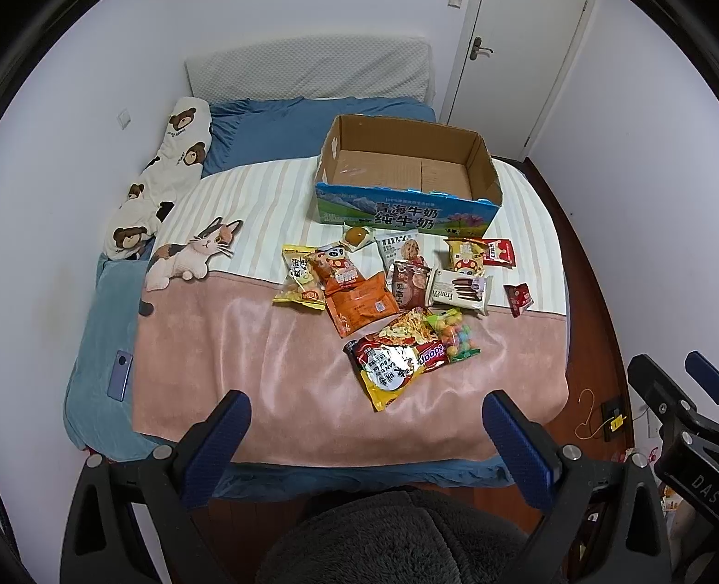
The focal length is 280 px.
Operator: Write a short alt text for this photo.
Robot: Assorted packaged snacks lie on a bed in front of an empty cardboard box, seen between two gripper arms.
Operator: Range to the point near <391, 367>? Roughly is fine.
Robot: Roughly 241 mm from the viewpoint.
Operator: Is the bear-print pillow near <174, 152> farther from the camera than the small red packet near <518, 297>, or is it the other way around?
Robot: The bear-print pillow, I'd say.
Operator: Depth to the spot at <325, 118>, please. Roughly is fine.
Robot: Approximately 1271 mm.
Operator: How much greater is the camera distance to the spot at <252, 106> than to the orange packet near <363, 307>? Roughly is fine.
Robot: It's 1065 mm deeper.
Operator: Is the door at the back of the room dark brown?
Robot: No, the door is white.
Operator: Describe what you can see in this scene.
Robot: A bed with blue sheets and a pink and striped cover fills most of a small white-walled room. A group of colorful snack packets is spread out near an open, empty cardboard box, and a phone lies near the left edge of the bed. Black and blue gripper arms reach in from the bottom corners.
